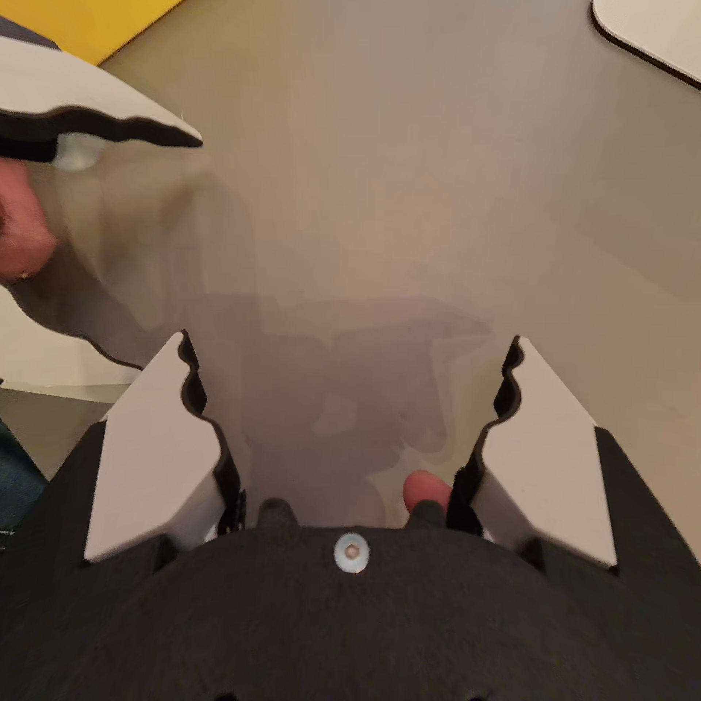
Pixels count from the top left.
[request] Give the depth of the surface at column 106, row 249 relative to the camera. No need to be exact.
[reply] 0.17 metres
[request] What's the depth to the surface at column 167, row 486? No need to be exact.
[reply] 0.06 metres
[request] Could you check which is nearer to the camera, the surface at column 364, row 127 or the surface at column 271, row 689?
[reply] The surface at column 271, row 689
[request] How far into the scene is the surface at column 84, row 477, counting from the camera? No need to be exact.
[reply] 0.06 metres
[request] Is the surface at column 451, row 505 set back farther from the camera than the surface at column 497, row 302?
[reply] Nope
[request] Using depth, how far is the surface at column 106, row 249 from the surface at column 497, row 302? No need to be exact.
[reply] 0.22 metres
